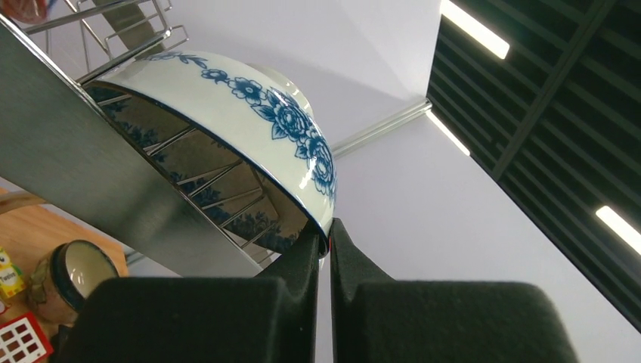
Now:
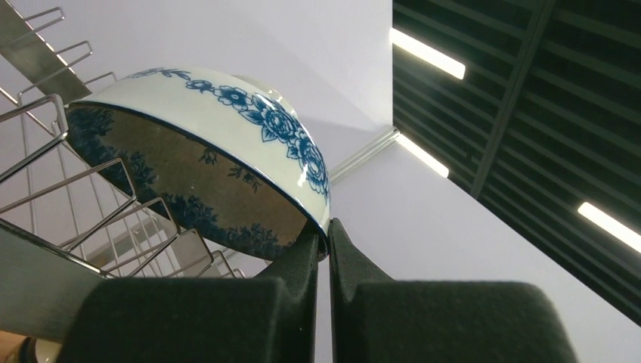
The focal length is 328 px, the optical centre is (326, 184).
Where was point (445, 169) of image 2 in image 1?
[467, 151]
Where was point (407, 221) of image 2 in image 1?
[424, 195]
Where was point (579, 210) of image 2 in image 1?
[597, 213]
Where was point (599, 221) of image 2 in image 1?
[615, 227]
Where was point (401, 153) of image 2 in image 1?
[427, 127]
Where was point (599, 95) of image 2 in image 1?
out of view
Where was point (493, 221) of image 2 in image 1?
[511, 208]
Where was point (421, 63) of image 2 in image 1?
[463, 37]
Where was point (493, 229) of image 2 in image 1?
[510, 217]
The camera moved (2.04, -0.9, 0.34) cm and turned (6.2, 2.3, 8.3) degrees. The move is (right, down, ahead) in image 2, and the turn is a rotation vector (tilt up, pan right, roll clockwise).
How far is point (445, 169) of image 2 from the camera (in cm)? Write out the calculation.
Same point in image 1: (467, 151)
Lens distortion: small
Corrected for the turn = (467, 151) rotated by (-6.2, -2.3, -8.3) degrees = (447, 168)
Parallax in x = 447 − 445 = 2 px, too small to triangulate
Estimated depth ≈ 282.6 cm
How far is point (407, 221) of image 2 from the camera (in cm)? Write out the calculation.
Same point in image 1: (424, 195)
Lens distortion: small
Corrected for the turn = (424, 195) rotated by (-6.2, -2.3, -8.3) degrees = (414, 217)
Parallax in x = 414 − 407 = 7 px, too small to triangulate
Estimated depth ≈ 87.8 cm
